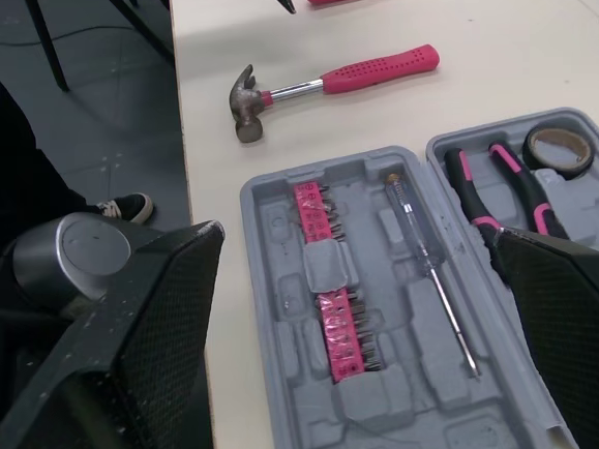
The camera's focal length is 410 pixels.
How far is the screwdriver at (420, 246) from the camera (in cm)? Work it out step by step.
Real span ~ 13.1 cm
Edge pixels: (389, 176), (477, 376)
Span in pixels = sqrt((477 - 389)**2 + (376 - 176)**2) = 219 px
Depth = focal length * real span / span in pixels = 410 * 13.1 / 219 = 24.5 cm
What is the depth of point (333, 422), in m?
0.198
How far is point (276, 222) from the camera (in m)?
0.269
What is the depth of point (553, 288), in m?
0.077
